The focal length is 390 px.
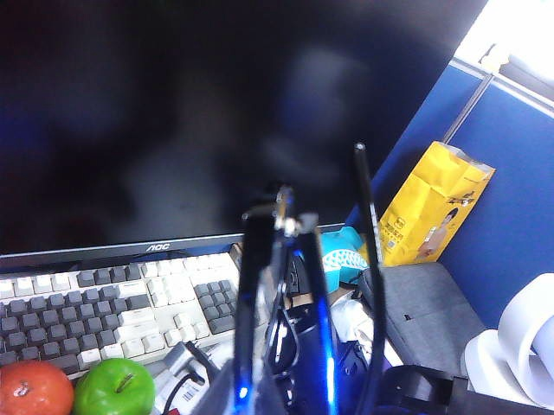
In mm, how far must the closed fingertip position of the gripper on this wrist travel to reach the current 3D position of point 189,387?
444

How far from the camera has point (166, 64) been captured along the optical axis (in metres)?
0.287

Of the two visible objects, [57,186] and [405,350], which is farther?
[405,350]

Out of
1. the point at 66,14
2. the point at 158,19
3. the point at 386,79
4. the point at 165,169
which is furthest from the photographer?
the point at 386,79

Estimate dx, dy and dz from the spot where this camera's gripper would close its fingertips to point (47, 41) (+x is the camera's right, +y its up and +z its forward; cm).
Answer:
(-13.4, 13.9, 14.4)

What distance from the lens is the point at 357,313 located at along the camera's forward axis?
0.635 metres

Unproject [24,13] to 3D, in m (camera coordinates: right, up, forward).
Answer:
(-0.148, 0.111, 0.223)

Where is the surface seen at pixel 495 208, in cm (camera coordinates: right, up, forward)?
(40.8, 0.0, 76.4)

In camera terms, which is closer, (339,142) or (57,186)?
(57,186)

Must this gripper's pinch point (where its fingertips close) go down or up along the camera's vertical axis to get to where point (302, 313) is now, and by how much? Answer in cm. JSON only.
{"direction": "down", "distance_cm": 5.4}

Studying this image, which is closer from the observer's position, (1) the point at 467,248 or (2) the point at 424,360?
(2) the point at 424,360

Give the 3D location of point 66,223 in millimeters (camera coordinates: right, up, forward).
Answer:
(-186, -13, 337)

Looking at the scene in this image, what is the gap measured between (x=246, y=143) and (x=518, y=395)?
1.779 feet

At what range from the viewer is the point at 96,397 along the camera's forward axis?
0.377 m

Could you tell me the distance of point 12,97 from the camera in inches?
9.81

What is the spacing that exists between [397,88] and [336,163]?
0.111m

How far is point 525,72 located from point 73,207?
1.226m

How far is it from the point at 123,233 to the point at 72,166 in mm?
95

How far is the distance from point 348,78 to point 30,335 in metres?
0.427

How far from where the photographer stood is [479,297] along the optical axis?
0.778 meters

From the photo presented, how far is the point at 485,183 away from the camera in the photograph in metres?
0.750

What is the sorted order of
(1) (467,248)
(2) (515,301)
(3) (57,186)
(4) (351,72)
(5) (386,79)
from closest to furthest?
(3) (57,186) < (4) (351,72) < (5) (386,79) < (2) (515,301) < (1) (467,248)

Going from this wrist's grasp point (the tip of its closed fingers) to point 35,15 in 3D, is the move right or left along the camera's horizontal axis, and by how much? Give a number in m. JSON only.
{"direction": "left", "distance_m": 0.134}

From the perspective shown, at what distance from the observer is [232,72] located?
0.319m

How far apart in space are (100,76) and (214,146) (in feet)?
0.382

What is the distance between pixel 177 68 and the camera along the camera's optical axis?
293 mm

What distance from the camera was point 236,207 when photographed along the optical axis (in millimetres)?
443
